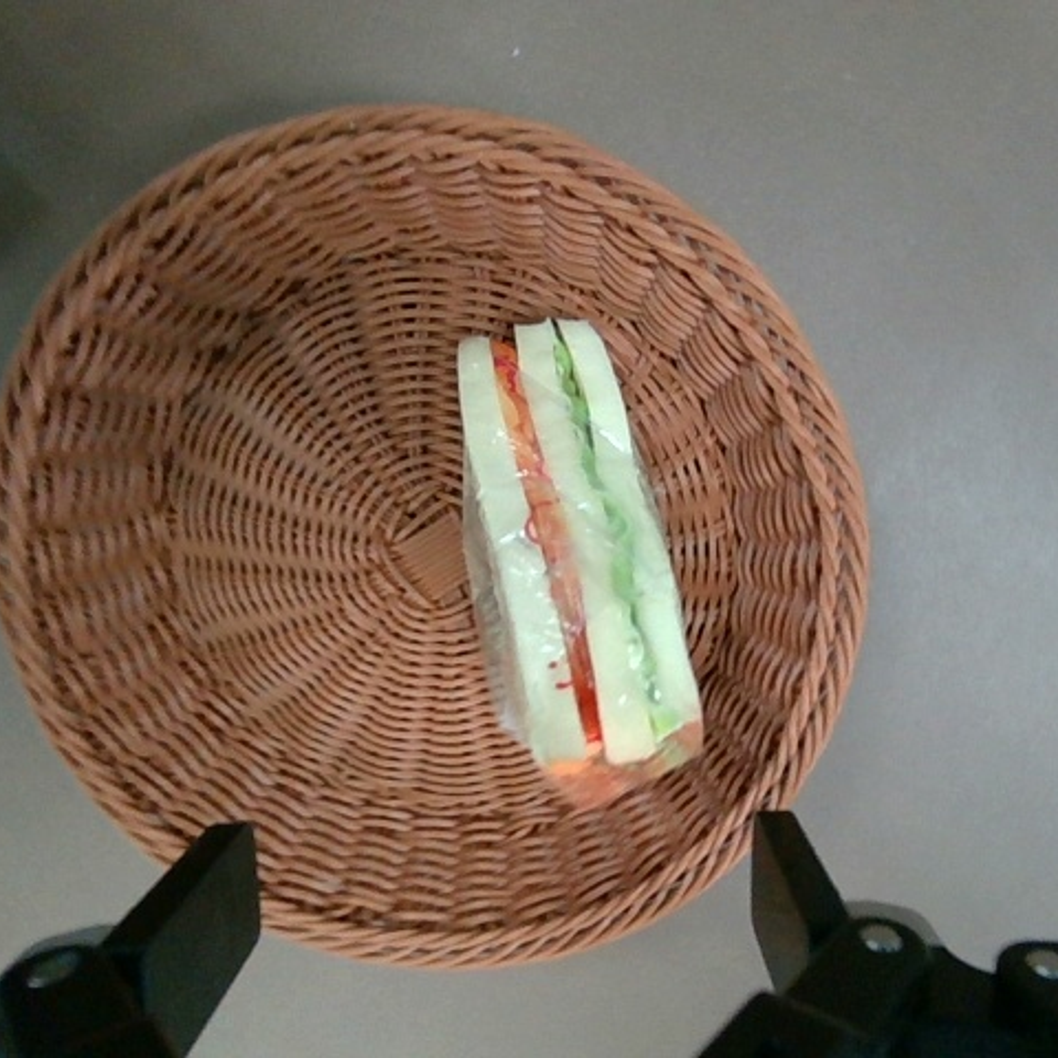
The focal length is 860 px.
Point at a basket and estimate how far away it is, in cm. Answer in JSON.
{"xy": [179, 552], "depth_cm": 32.5}
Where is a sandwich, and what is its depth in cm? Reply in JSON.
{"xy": [574, 578], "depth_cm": 23.0}
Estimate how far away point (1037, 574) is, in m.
0.329
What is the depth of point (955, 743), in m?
0.345
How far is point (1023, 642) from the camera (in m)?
0.335
